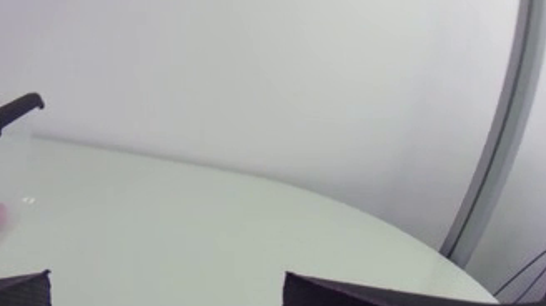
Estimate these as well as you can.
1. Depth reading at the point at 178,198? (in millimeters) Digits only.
611
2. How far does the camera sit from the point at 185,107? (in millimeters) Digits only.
735
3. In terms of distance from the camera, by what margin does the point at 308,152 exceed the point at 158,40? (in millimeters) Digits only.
135
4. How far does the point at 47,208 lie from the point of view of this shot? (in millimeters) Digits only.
471
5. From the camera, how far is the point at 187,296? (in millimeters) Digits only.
396
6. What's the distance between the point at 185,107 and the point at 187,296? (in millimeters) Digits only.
432
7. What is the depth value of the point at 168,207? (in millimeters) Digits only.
576
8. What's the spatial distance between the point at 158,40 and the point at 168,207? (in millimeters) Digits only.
324
